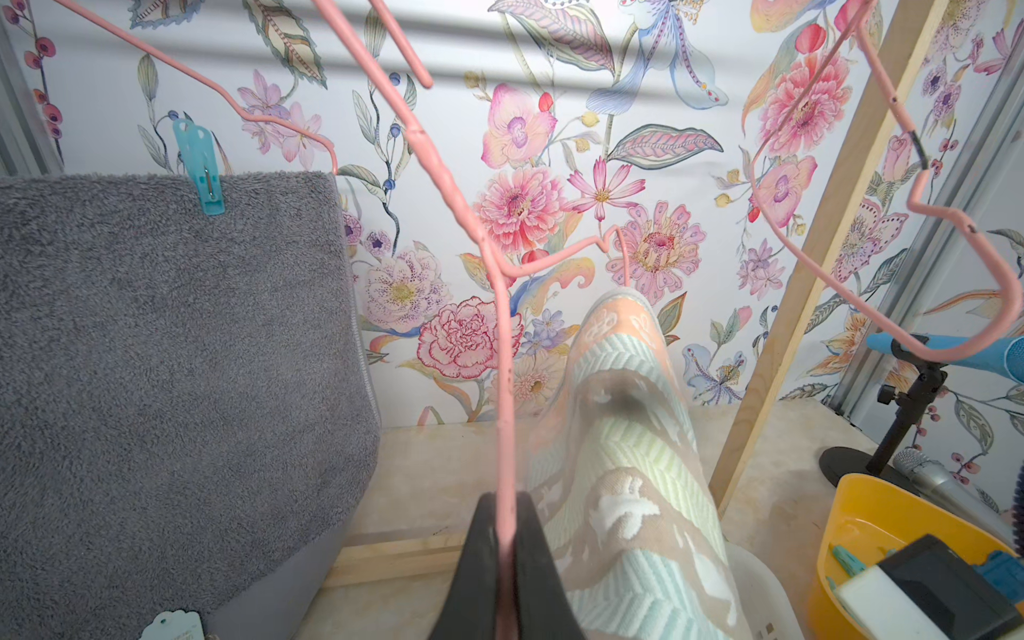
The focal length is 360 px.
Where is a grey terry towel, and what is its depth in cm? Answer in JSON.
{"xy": [166, 360], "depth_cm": 25.3}
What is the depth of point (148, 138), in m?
0.379
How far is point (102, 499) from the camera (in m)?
0.242
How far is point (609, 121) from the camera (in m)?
0.449
